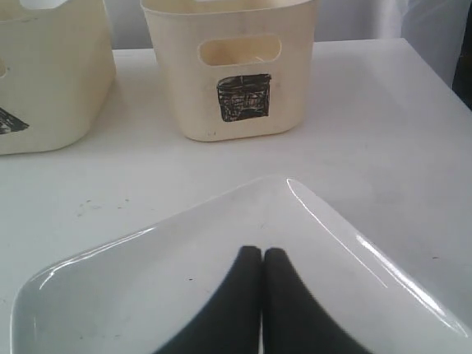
the white plate near (124, 297) separation from fingertips - 22.5 cm
